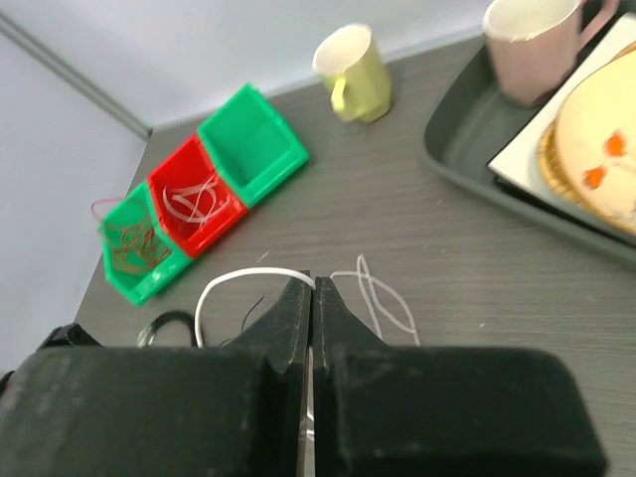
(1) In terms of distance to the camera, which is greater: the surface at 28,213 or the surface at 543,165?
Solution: surface at 28,213
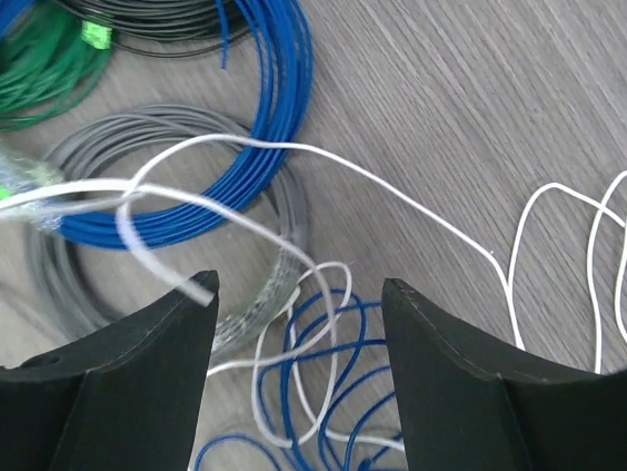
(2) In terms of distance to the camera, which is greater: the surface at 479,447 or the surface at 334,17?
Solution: surface at 334,17
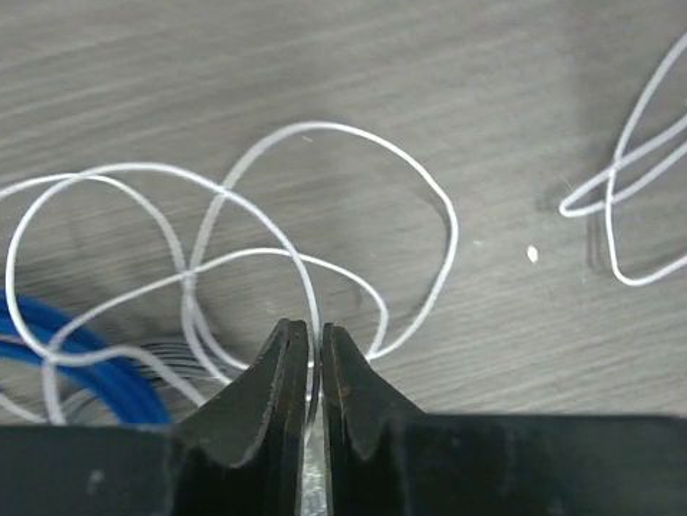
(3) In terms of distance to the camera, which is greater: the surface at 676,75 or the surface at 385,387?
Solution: surface at 676,75
